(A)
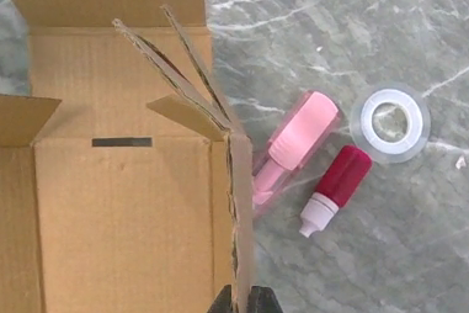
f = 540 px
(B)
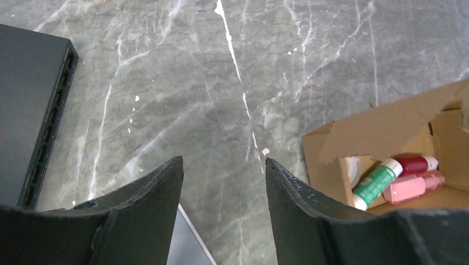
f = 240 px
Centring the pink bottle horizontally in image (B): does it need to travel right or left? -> left
